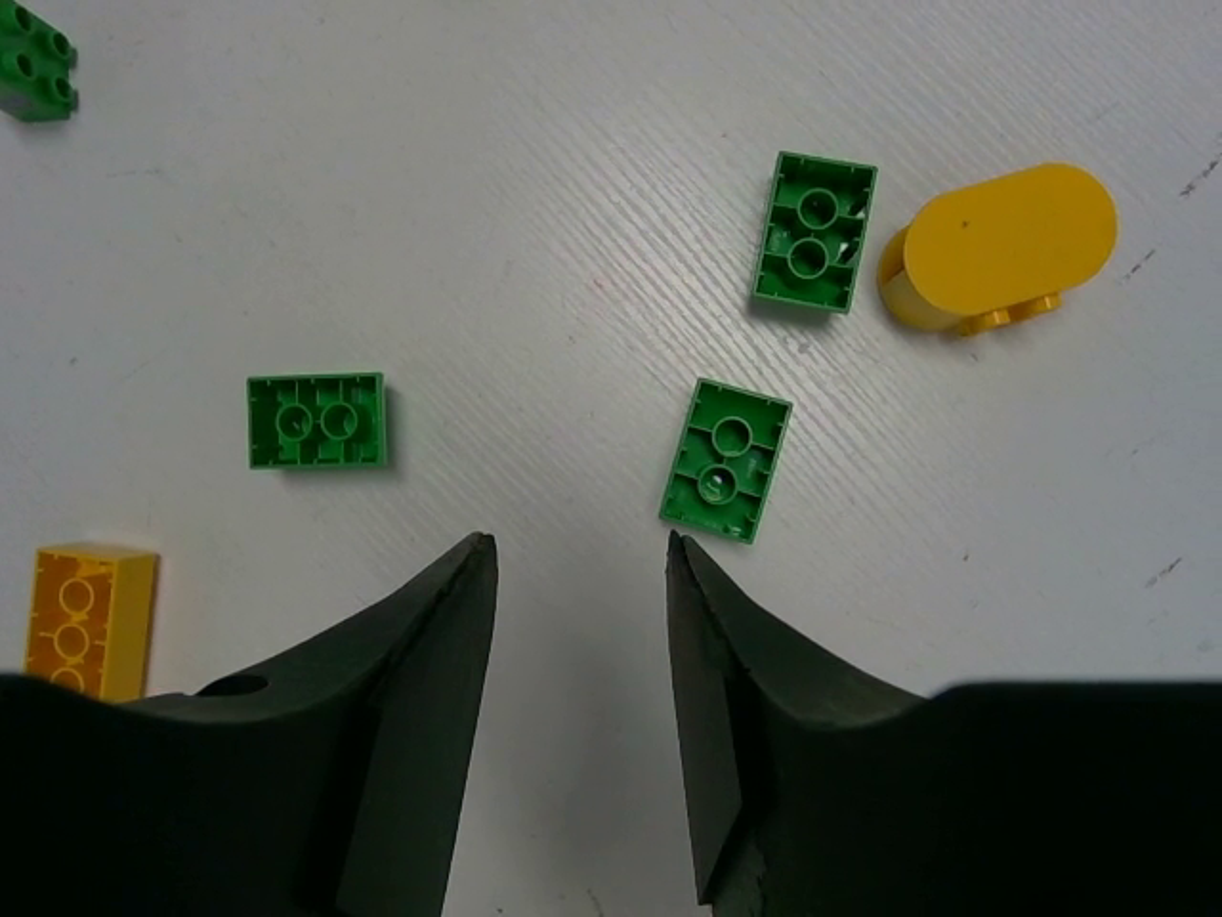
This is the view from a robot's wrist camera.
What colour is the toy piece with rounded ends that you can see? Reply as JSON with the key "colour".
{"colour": "yellow"}
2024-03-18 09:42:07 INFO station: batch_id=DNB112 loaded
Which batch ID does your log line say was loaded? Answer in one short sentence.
The batch ID is DNB112.
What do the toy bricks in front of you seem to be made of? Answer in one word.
Plastic
From the camera's point of view, which is nearer: the orange brick located at 83,619 or the yellow block located at 1003,247?
the yellow block
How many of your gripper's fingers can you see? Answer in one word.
Two
